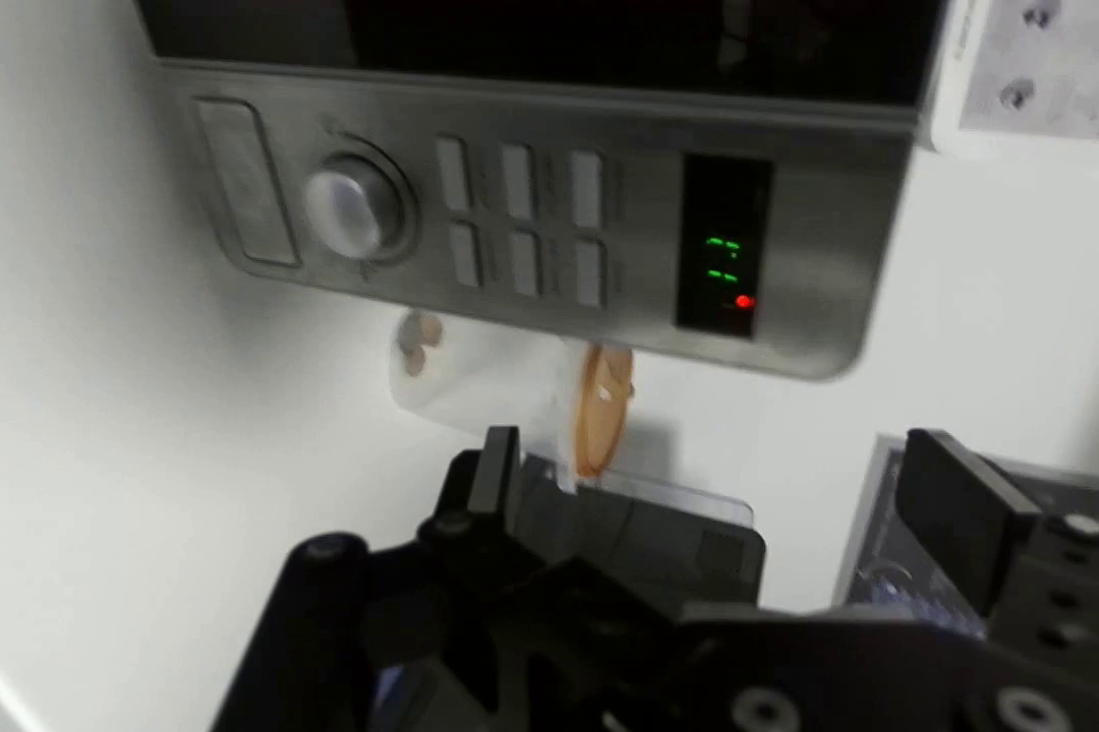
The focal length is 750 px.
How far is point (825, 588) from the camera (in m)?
0.847
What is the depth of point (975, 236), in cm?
57.7
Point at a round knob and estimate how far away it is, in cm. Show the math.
Position in the image: (350, 207)
Edges: (322, 242), (388, 177)
Size in pixels = √((388 − 322)² + (242 − 177)²) = 93 px
Physical size ≈ 3.1 cm
Distance from the camera = focal length × physical size / size in pixels = 750 × 3.1 / 93 = 25.0 cm
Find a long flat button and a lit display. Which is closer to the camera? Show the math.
Long flat button: at (248, 183), depth ≈ 25.2 cm
Lit display: at (721, 212), depth ≈ 19.7 cm
Depths: 19.7 < 25.2
Closer: lit display
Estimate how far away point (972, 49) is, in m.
0.503
